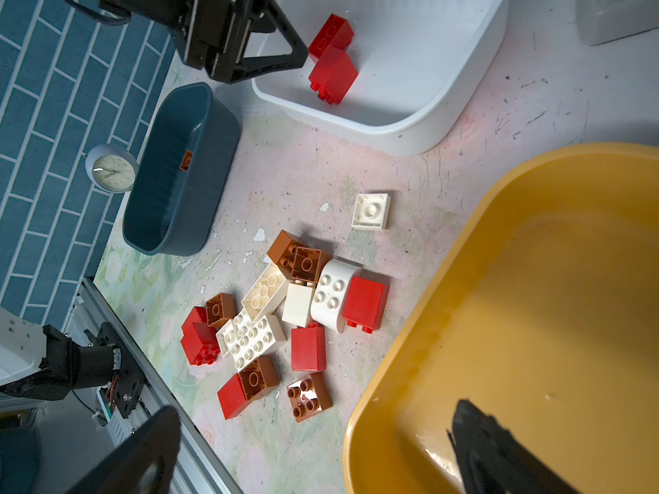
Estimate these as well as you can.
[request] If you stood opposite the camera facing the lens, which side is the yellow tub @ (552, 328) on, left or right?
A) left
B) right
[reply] A
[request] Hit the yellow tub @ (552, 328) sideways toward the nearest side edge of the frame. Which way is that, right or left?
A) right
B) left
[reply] A
